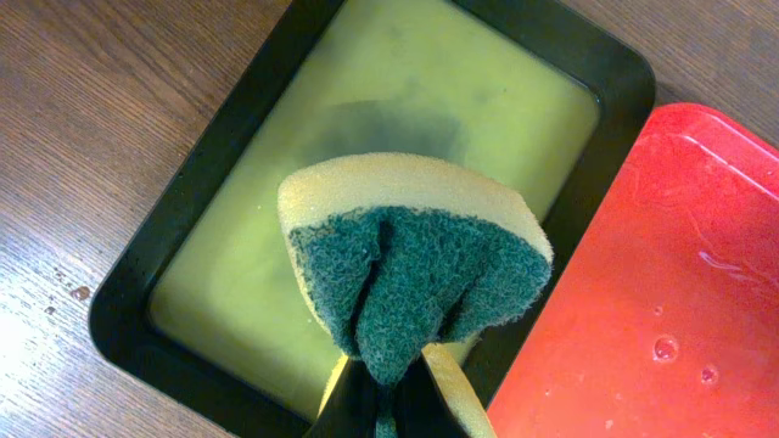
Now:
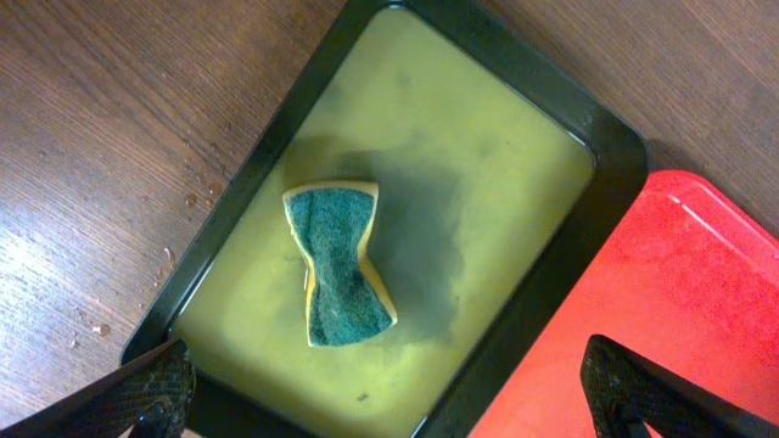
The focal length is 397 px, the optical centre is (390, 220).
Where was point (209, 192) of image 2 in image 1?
hidden
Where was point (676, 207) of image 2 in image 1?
[694, 149]
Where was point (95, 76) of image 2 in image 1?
[97, 35]
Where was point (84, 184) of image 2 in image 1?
[77, 137]
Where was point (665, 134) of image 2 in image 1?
[668, 77]
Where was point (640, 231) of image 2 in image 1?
[659, 176]
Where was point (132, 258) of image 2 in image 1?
[118, 213]
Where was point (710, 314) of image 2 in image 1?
[755, 269]
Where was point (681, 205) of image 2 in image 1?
[698, 145]
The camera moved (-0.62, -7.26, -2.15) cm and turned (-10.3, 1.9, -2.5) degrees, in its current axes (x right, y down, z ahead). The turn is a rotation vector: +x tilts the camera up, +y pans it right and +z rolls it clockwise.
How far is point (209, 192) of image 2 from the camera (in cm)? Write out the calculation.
Match in image 1: hidden, so can't triangulate
Depth ≈ 23.3 cm
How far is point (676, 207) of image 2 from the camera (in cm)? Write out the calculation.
Match in image 1: (694, 149)
Lens distortion: small
With the camera's turn undone = (694, 149) rotated by (10.3, -1.9, 2.5) degrees = (691, 89)
Disparity in y = 89 − 207 = -118 px
Pixels from centre = 89 − 220 = -131 px
Depth = (focal length × move down − pixels from centre × move ahead) / disparity = (397 × (-7.26) − (-131) × (-2.15)) / (-118) = (-2882.22 − 281.65) / (-118) = -3163.87 / (-118) = 26.8 cm
